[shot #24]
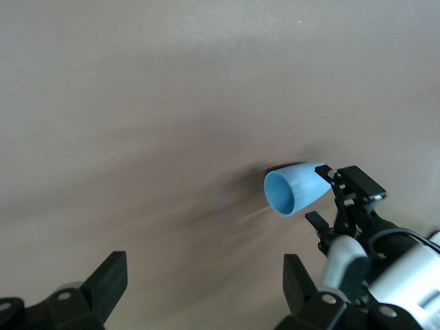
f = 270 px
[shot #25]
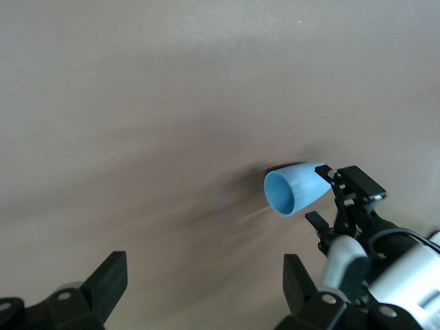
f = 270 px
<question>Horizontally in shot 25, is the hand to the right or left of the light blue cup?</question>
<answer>left</answer>
